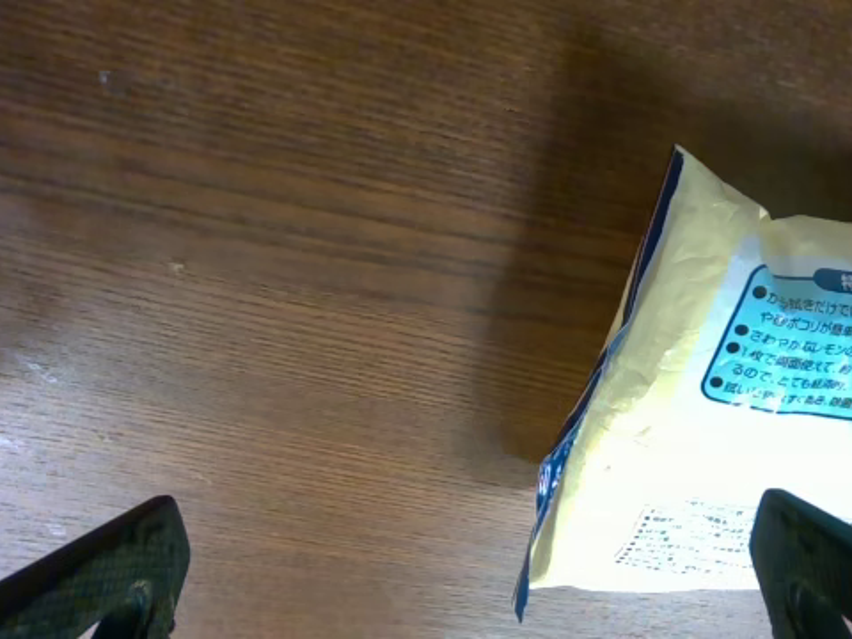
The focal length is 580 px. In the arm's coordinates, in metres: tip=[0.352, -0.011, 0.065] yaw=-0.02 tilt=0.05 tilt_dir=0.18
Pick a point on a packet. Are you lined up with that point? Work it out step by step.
Packet: pixel (817, 370)
Where the gripper would land: (457, 322)
Gap right in the image ≈ 0.082 m
Gap up in the image ≈ 0.006 m (as if seen from straight overhead; perspective puts the point's pixel below the landing spot)
Image right, in the arm's axes = (cos(yaw), sin(yaw)) = (cos(-0.02), sin(-0.02)) = (1.000, -0.020)
Image up, in the arm's axes = (-sin(yaw), cos(yaw)) = (0.020, 1.000)
Move = gap right * image right + gap up * image up = 0.082 * (1.000, -0.020) + 0.006 * (0.020, 1.000) = (0.082, 0.004) m
Target = tip + move = (0.352, -0.011) + (0.082, 0.004) = (0.434, -0.007) m
Length of the move = sqrt(0.082^2 + 0.004^2) = 0.082 m
Lined up (within 0.02 m)? 0.082 >= 0.02, so no
